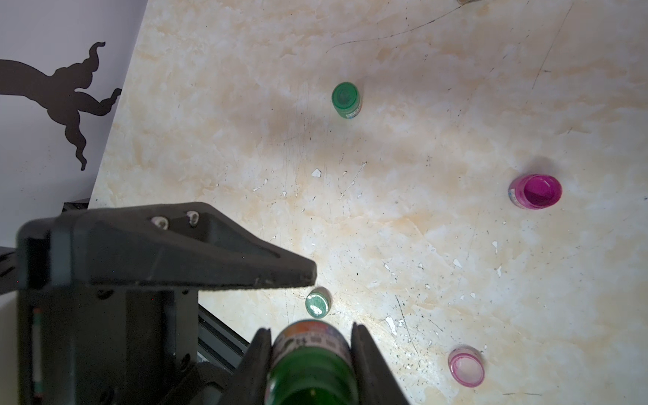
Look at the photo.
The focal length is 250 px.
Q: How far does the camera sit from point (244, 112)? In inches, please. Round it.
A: 15
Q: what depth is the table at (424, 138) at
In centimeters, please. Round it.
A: 31
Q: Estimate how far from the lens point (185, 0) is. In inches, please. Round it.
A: 17
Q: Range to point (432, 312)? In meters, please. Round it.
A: 0.31
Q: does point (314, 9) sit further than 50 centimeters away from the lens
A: No
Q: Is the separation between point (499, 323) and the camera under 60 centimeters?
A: Yes
